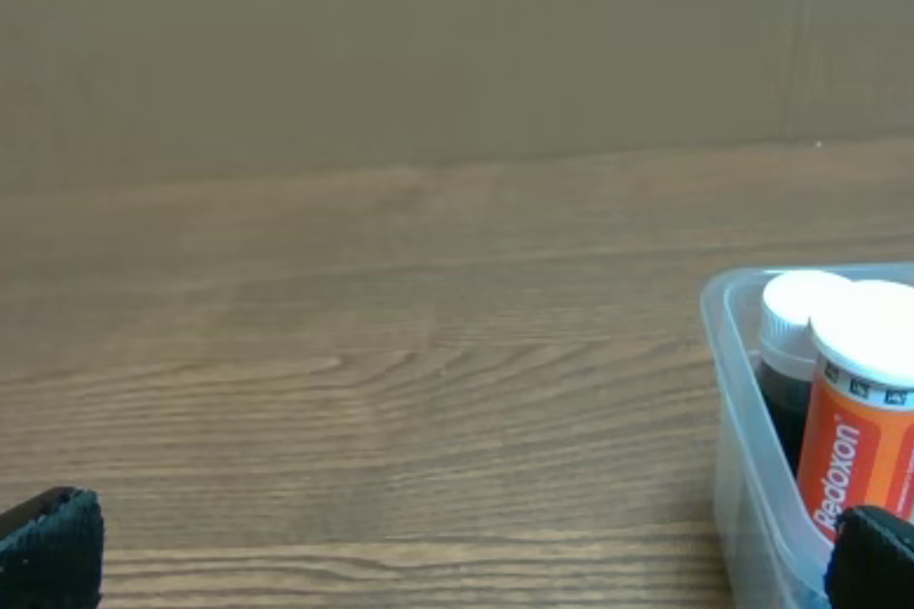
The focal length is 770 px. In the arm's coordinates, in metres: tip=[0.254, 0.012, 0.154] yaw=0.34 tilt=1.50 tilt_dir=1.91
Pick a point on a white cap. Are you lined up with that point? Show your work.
White cap: at (891, 332)
Going straight down, the gripper lands: below the picture
Gap right in the picture ≈ 0.093 m
Gap up in the picture ≈ 0.071 m
Picture right, in the arm's axes = (cos(yaw), sin(yaw)) = (cos(0.34), sin(0.34)) = (0.943, 0.333)
Picture up, in the arm's axes = (-sin(yaw), cos(yaw)) = (-0.333, 0.943)
Move = gap right × picture right + gap up × picture up = 0.093 × (0.943, 0.333) + 0.071 × (-0.333, 0.943) = (0.064, 0.098) m
Goal = tip + move = (0.254, 0.012) + (0.064, 0.098) = (0.318, 0.110) m
Length of the move = √(0.064² + 0.098²) = 0.117 m
Lined up (within 0.02 m)? 0.117 ≥ 0.02, so no
